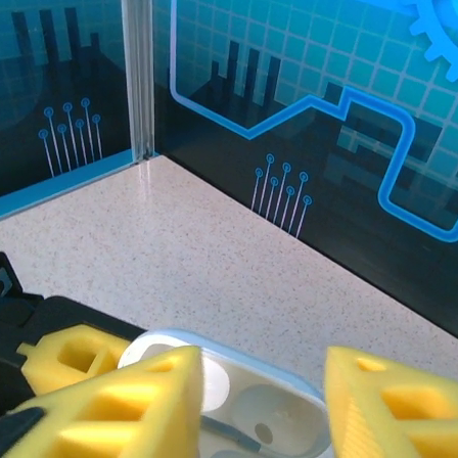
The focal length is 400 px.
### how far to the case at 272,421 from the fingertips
approximately 2.2 cm

